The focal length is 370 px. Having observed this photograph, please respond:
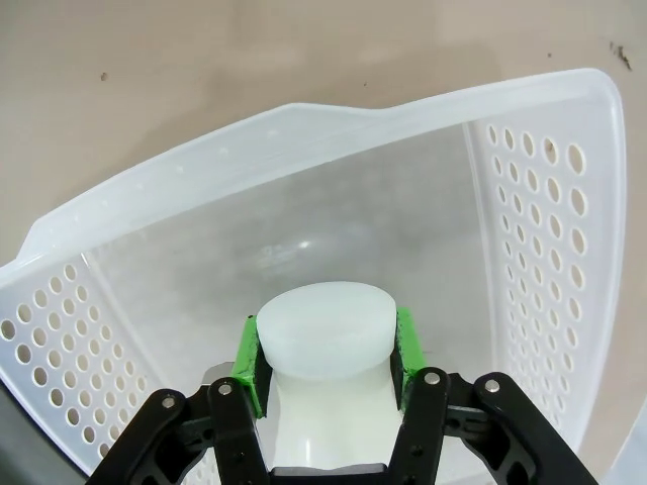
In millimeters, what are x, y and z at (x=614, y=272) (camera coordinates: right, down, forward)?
(79, 6, 78)

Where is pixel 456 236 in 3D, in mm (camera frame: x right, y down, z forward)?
(58, -6, 155)

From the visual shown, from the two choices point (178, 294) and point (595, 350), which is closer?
point (595, 350)

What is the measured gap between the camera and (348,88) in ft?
0.43

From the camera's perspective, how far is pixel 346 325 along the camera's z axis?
0.12 meters

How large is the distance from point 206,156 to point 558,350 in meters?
0.13

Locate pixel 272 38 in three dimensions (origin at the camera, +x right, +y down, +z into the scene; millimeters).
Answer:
(-19, -78, 121)

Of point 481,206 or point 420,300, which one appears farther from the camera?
point 420,300

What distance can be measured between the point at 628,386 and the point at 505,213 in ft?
0.75

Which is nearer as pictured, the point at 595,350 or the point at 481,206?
the point at 595,350

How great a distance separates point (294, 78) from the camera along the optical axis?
0.13 metres

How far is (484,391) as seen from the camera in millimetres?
91

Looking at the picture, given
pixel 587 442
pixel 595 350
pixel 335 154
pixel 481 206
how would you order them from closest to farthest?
pixel 335 154 < pixel 595 350 < pixel 481 206 < pixel 587 442

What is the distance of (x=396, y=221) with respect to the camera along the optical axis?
0.499 feet

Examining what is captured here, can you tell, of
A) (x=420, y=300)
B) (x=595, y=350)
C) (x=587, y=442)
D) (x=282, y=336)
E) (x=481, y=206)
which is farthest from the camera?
(x=587, y=442)

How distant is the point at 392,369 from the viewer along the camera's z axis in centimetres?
12.8

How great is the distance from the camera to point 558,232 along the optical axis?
3.93 inches

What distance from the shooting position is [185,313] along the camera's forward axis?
17.0 cm

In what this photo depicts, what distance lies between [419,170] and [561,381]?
10.3 centimetres

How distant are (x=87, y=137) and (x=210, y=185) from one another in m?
0.11

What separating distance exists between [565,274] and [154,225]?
0.16 meters

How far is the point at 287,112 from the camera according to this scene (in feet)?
0.21

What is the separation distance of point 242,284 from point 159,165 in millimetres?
102
